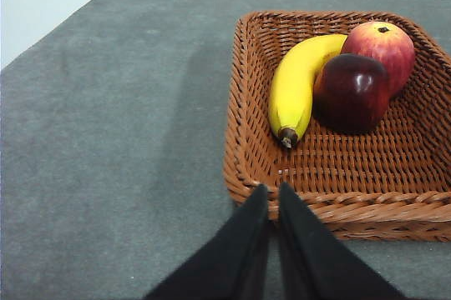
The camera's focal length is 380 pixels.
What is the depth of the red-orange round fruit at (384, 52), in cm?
35.9
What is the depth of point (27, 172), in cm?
29.7
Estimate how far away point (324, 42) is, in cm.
39.3
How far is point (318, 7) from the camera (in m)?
0.661
